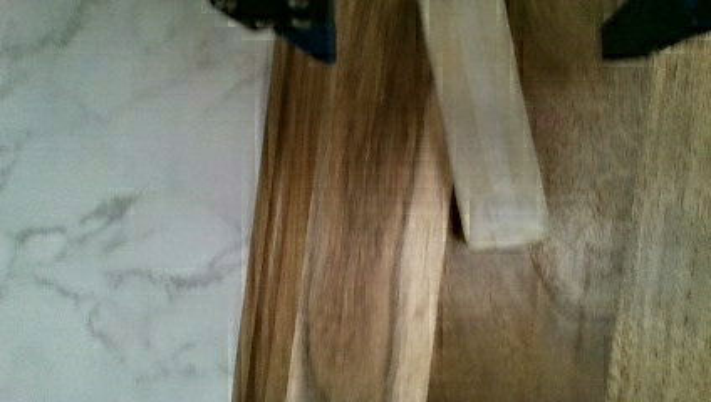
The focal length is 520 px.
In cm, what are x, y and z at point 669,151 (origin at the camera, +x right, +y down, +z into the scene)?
(12.6, -1.8, 21.3)

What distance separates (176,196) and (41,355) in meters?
0.12

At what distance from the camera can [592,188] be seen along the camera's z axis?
0.718 ft

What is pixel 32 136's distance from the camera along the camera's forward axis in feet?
0.96

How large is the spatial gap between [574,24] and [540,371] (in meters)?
0.15

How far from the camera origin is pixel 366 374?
0.24 meters

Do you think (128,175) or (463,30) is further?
(128,175)

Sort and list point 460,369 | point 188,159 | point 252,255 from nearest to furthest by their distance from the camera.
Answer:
point 460,369
point 252,255
point 188,159

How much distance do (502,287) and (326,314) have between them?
81 mm

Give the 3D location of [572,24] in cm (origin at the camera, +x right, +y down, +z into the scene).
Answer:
(8.9, -7.3, 22.1)

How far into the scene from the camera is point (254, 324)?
0.24 metres

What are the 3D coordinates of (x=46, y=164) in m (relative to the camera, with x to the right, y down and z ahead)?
(-0.177, -0.017, 0.290)

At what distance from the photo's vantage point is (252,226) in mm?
252

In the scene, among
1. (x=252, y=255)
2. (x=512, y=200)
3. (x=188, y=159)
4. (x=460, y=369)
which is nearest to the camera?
(x=512, y=200)

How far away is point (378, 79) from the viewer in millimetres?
236

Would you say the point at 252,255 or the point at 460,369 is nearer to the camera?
the point at 460,369

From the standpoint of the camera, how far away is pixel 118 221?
280 millimetres

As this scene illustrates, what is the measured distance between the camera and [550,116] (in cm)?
22.2

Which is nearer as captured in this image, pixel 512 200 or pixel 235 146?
pixel 512 200

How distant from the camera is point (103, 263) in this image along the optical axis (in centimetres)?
28.2

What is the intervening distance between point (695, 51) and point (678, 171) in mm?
50

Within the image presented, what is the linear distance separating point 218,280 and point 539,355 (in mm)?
159

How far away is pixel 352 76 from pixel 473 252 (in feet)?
0.32
